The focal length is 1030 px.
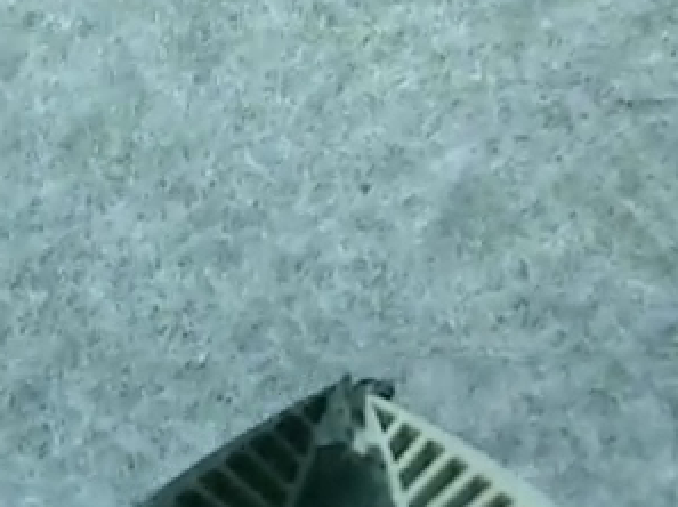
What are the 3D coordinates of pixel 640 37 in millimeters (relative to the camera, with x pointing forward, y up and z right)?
(167, 36, 50)

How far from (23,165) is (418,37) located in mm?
78

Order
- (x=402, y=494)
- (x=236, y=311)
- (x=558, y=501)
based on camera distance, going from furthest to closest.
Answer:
(x=236, y=311) > (x=558, y=501) > (x=402, y=494)

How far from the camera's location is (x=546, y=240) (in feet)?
0.531

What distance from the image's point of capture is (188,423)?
0.560 feet

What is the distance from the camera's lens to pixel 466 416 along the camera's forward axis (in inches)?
6.19

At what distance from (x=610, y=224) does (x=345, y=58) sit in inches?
2.22

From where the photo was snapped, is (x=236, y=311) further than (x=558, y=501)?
Yes

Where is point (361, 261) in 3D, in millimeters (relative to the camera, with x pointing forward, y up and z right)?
(170, -1, 4)

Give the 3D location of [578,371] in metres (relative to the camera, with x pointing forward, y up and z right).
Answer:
(0.154, -0.018, 0.036)

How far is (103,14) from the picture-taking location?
202 millimetres

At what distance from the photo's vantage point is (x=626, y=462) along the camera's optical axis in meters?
0.148

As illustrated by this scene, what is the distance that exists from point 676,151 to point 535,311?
34mm

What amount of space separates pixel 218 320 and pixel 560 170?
0.204 ft

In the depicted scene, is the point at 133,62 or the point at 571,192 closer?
the point at 571,192

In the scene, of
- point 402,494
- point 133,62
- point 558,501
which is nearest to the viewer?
point 402,494

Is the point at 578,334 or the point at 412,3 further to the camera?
the point at 412,3

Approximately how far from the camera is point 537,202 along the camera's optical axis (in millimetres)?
164

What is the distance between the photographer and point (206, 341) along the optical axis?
17.4 cm

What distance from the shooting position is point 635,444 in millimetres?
149

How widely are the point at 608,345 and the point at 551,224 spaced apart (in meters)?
0.022

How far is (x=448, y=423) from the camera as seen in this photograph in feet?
0.518
